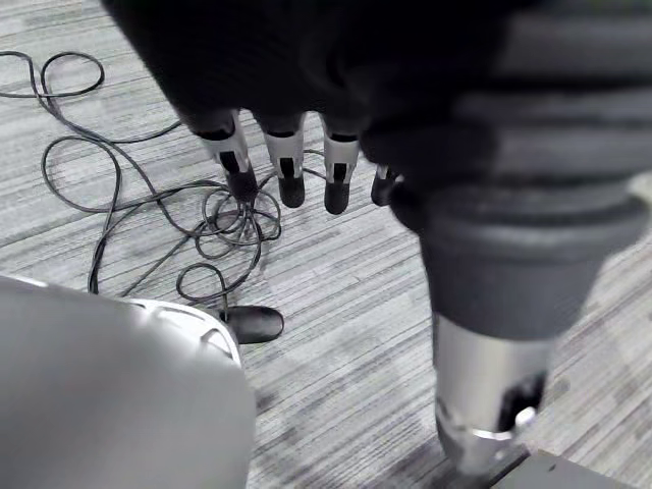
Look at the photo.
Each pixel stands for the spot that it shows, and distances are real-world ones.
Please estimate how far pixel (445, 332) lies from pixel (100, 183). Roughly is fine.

0.65 metres

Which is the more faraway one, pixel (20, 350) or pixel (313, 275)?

pixel (313, 275)

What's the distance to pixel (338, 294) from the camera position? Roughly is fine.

0.59 metres

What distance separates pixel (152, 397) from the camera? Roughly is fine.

0.16 metres

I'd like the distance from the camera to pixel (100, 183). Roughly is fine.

0.53 metres

